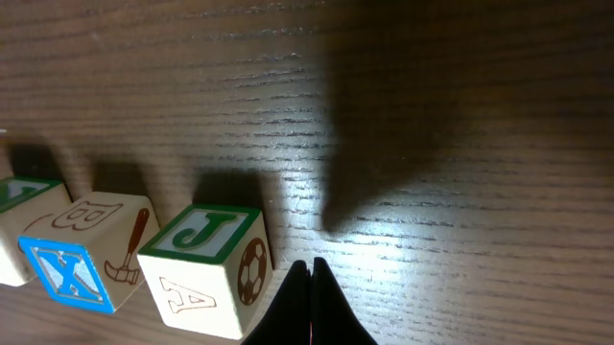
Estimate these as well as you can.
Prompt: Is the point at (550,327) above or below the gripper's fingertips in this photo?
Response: In the photo, the point at (550,327) is below the gripper's fingertips.

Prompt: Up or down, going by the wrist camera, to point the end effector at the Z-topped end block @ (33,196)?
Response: Pointing the TCP at the Z-topped end block @ (33,196) means moving it in the image up.

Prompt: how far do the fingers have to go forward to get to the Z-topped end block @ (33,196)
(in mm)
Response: The approach depth from the fingertips to the Z-topped end block @ (33,196) is about 31 mm.

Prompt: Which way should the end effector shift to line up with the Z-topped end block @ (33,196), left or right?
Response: Horizontally, the Z-topped end block @ (33,196) is offset from the gripper to the left.

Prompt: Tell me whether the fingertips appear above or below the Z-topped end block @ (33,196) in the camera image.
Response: In the camera image, the fingertips are below the Z-topped end block @ (33,196).

